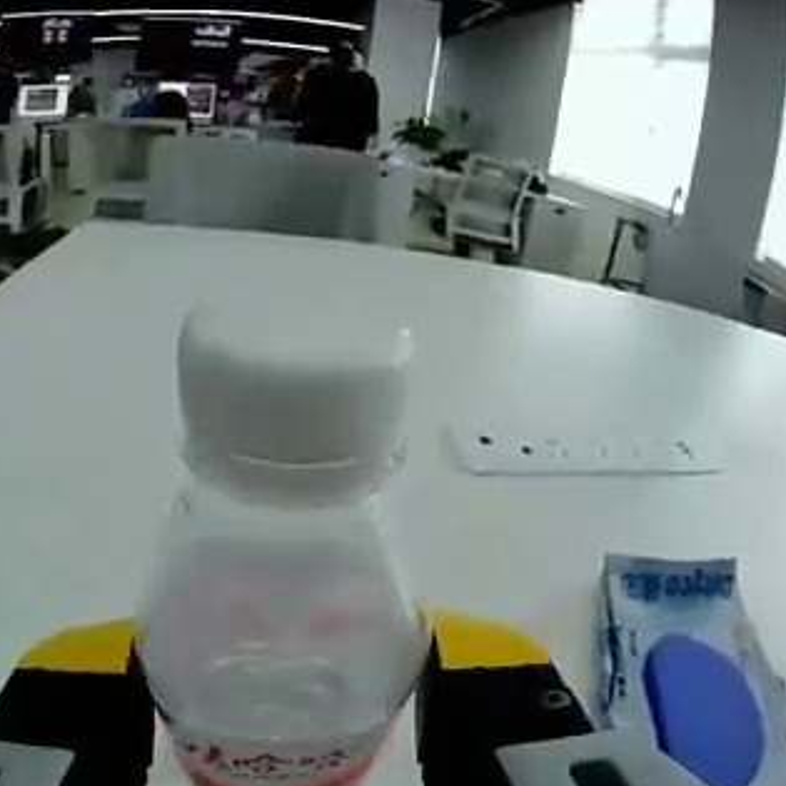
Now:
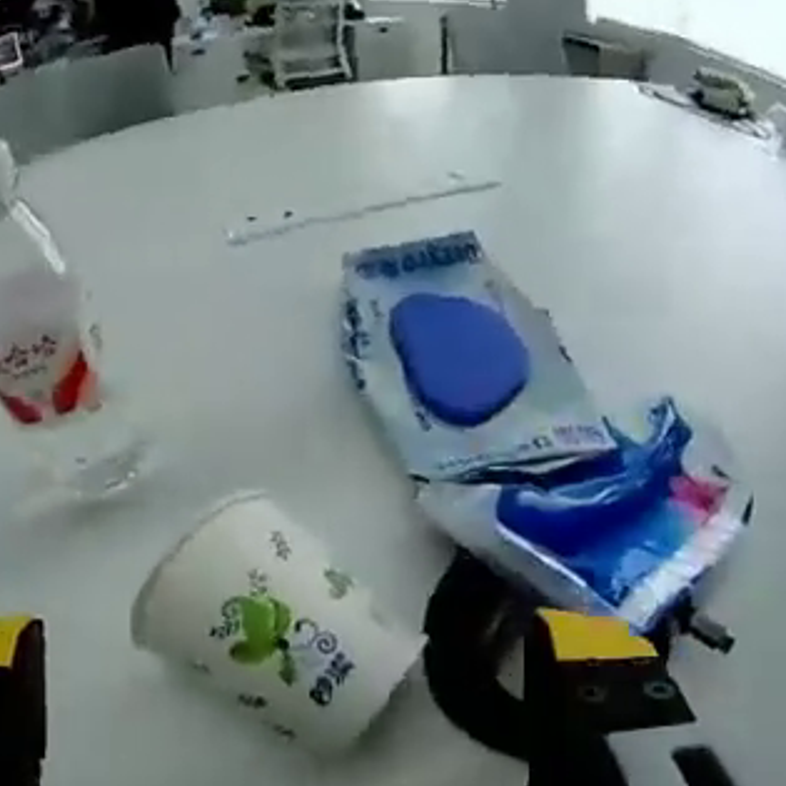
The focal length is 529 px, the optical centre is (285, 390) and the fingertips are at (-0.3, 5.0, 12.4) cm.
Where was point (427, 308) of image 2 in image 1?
[685, 656]
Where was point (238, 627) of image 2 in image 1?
out of view
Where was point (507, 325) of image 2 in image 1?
[752, 697]
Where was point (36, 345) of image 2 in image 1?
[311, 757]
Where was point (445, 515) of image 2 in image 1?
out of view
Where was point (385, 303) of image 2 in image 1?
[643, 637]
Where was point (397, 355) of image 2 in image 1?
[653, 717]
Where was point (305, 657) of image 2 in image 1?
out of view
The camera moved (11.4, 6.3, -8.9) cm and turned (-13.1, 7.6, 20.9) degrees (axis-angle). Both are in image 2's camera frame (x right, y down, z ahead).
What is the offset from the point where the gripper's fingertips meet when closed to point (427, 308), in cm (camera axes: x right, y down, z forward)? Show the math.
Match in image 1: (685, 656)
Lens distortion: too large to triangulate
Depth ≈ 32.2 cm
Right of the camera ≈ 9.0 cm
Down from the camera ≈ -5.2 cm
From the fingertips = (right, down, depth) - fingertips = (9.0, -5.2, 32.2) - (-0.3, 5.0, 12.4) = (9.3, -10.2, 19.8) cm
Between the fingers? no
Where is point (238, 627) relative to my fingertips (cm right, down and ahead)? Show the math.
Match in image 1: out of view, so can't triangulate
Depth ≈ 14.2 cm
Right of the camera ≈ -1.4 cm
Down from the camera ≈ 6.9 cm
From the fingertips = (right, down, depth) - fingertips = (-1.4, 6.9, 14.2) - (-0.3, 5.0, 12.4) = (-1.1, 1.9, 1.8) cm
Between the fingers? no
